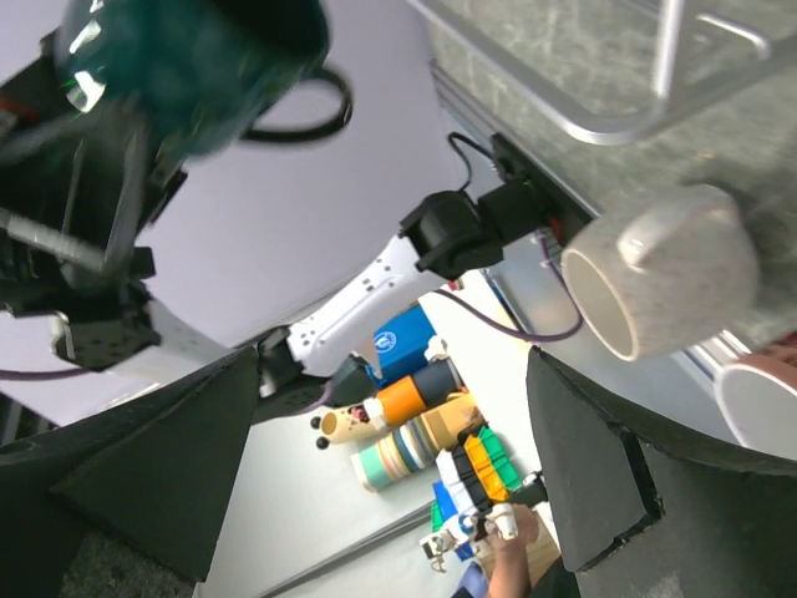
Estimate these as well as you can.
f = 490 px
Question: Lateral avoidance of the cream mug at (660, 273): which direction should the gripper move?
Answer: Left.

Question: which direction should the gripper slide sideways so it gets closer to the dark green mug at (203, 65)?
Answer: Left.

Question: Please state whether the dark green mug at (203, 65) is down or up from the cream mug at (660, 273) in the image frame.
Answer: Up.

